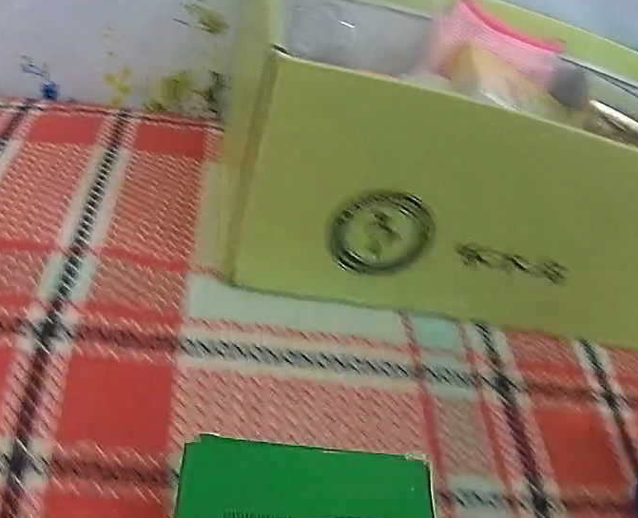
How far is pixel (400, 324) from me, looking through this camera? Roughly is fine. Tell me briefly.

The camera sees pixel (400, 324) at a depth of 0.25 m.

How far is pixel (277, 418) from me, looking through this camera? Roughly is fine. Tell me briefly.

The camera sees pixel (277, 418) at a depth of 0.20 m.

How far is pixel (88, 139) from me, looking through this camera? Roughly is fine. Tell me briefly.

The camera sees pixel (88, 139) at a depth of 0.30 m.

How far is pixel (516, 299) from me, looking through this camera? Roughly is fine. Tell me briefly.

The camera sees pixel (516, 299) at a depth of 0.26 m.

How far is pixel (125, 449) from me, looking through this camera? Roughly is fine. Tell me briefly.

The camera sees pixel (125, 449) at a depth of 0.18 m.

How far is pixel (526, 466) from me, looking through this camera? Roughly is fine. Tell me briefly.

The camera sees pixel (526, 466) at a depth of 0.21 m.

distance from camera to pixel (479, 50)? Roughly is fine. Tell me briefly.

The camera's distance to pixel (479, 50) comes out to 0.31 m.

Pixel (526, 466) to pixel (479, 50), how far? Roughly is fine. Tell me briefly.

From pixel (526, 466) to pixel (479, 50) it is 0.19 m.

